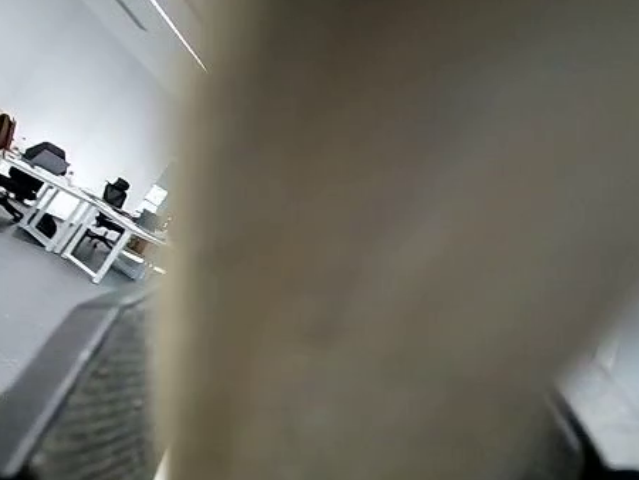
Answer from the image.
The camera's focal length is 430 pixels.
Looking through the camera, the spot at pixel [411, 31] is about 4 centimetres away.
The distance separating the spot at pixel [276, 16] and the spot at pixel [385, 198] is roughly 2 centimetres.
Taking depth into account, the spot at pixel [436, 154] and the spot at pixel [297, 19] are 2 centimetres apart.
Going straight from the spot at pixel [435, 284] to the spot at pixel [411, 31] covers 3 centimetres.
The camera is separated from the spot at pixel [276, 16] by 5 centimetres.
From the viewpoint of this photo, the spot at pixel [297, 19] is 4 centimetres away.
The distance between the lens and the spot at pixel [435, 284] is 6 centimetres.
